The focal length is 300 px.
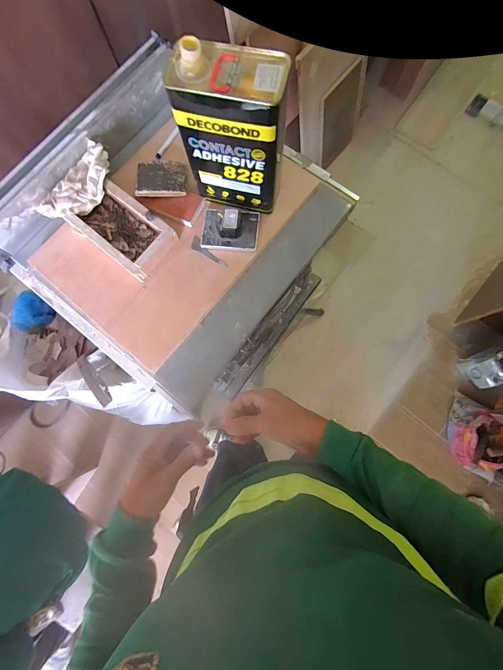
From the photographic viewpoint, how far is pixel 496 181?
166.7cm

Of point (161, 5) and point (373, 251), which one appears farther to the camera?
point (373, 251)

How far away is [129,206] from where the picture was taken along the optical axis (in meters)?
0.607

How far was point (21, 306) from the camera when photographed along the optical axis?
81.2 cm

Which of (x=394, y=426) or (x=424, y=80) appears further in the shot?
(x=424, y=80)

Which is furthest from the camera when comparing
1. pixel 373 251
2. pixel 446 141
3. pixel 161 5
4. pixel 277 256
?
pixel 446 141

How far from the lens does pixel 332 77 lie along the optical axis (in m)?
1.288

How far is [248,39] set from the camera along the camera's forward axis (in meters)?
0.951

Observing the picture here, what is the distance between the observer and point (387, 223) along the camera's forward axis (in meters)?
1.579

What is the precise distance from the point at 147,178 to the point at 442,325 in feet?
4.874

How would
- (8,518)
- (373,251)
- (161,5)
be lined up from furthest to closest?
(373,251), (161,5), (8,518)

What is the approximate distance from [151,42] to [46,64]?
563 millimetres

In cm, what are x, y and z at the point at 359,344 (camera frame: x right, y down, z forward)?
(53.8, 4.6, 147.1)

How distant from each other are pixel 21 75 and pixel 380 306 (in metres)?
1.650

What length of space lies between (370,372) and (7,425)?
5.660ft

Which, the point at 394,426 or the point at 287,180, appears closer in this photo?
the point at 287,180

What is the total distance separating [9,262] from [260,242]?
1.838 feet

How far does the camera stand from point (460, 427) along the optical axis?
52.14 inches

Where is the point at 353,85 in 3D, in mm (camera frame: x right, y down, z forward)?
(484, -1190, 1406)

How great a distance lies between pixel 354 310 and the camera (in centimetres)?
150.2

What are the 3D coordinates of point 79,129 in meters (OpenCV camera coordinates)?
(-0.366, -0.437, 0.629)

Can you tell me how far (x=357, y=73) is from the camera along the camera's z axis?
1393mm

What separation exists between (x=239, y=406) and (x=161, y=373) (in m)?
0.207
